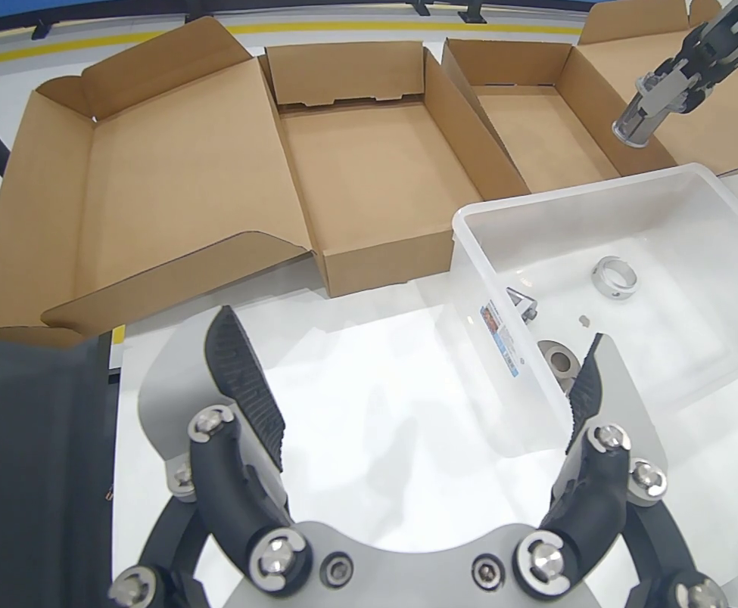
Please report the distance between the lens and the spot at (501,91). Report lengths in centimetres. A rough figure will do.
It's roughly 54cm from the lens.
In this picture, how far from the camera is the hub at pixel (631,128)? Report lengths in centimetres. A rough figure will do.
36cm or so.
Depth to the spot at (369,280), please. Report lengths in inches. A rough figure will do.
Around 14in.
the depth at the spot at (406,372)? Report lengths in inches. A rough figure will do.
It's roughly 12in from the lens.
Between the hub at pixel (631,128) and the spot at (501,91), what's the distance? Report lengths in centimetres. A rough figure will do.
About 24cm apart.
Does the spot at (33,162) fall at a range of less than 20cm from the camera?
No.
